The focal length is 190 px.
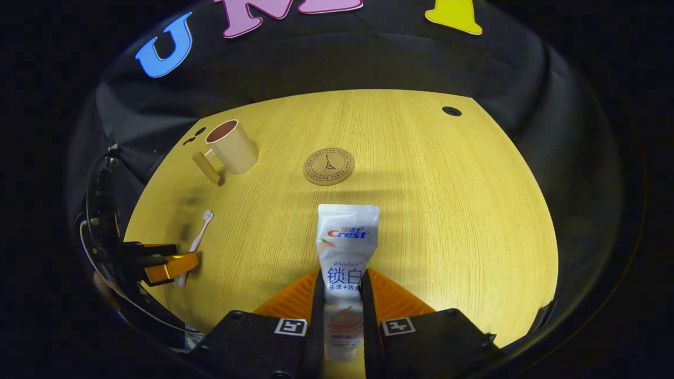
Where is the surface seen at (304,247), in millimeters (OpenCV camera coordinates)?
(-46, 92, 248)

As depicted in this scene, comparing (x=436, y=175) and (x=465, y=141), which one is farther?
(x=465, y=141)

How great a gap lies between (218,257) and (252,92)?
23.20 inches

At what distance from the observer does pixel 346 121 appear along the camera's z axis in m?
0.419

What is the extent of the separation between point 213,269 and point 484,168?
1.746 ft

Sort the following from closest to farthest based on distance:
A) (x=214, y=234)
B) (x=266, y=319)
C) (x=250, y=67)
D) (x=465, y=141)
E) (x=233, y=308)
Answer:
(x=266, y=319), (x=233, y=308), (x=214, y=234), (x=465, y=141), (x=250, y=67)

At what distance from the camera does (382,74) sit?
17.42 inches

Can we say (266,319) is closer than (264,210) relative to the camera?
Yes

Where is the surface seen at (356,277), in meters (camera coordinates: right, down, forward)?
(0.013, 0.070, 0.116)

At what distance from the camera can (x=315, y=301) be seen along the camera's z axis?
3.70 inches

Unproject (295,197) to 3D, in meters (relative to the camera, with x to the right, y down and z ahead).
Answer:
(-0.069, 0.015, 0.306)

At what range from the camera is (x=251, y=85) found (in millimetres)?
487

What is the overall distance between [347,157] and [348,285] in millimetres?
268

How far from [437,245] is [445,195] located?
9.3cm

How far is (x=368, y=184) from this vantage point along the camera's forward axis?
0.298 metres

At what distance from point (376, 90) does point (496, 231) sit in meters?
0.544

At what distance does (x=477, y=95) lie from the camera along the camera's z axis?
16.23 inches

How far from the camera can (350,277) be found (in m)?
0.117

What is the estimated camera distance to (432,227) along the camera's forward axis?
23.5cm

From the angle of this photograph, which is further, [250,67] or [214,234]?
[250,67]

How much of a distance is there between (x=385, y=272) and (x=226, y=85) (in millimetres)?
736

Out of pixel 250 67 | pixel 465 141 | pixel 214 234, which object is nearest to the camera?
pixel 214 234

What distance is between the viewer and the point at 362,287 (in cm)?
11.0
